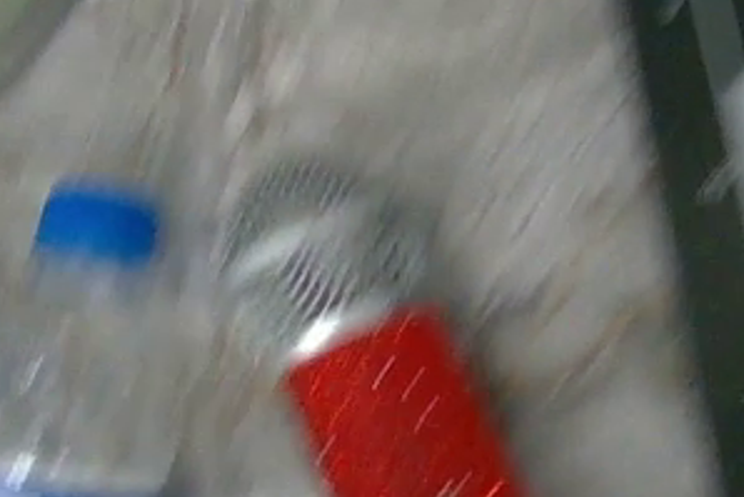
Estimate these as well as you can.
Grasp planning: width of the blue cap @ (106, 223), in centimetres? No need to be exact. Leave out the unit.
2
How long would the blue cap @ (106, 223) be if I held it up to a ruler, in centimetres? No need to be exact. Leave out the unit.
3
